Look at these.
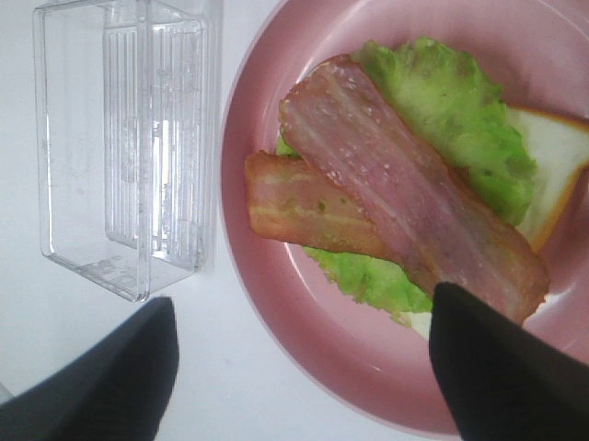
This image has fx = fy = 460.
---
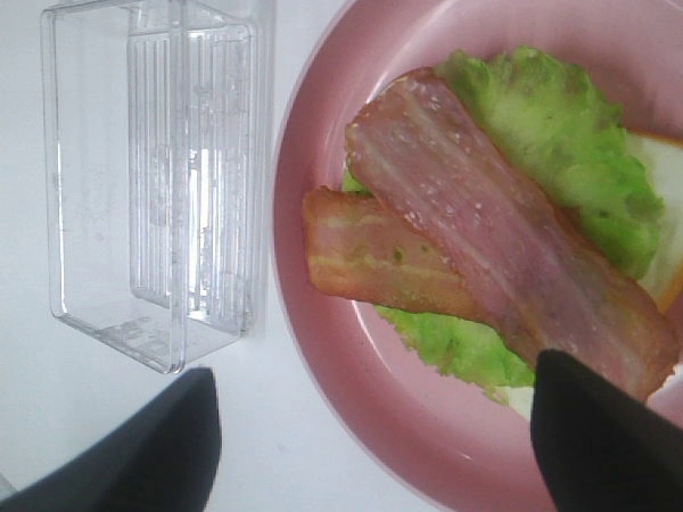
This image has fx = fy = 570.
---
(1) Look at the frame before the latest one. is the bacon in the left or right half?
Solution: right
